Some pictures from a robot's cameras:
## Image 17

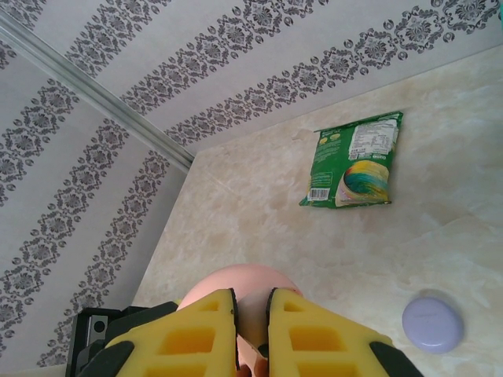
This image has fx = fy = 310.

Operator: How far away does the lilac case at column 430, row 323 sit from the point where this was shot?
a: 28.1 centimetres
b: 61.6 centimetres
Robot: a
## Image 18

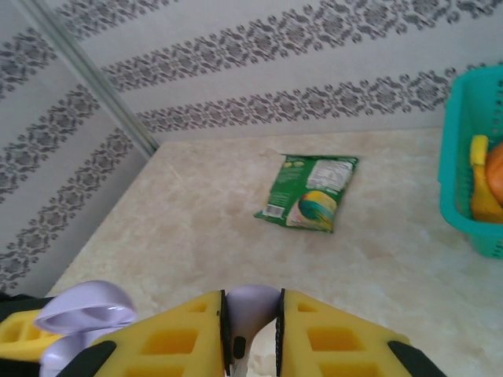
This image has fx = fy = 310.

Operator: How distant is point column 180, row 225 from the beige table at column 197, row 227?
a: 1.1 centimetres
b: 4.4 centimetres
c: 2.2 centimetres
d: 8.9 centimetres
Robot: b
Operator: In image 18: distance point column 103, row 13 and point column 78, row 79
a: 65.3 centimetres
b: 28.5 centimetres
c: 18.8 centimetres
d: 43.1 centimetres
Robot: c
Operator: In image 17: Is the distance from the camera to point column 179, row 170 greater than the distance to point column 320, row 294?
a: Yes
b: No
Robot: a
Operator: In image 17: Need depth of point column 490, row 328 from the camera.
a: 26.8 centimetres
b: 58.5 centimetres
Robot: a
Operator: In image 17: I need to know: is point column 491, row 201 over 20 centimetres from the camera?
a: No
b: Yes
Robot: b
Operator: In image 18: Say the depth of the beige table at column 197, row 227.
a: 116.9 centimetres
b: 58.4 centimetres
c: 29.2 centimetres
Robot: b
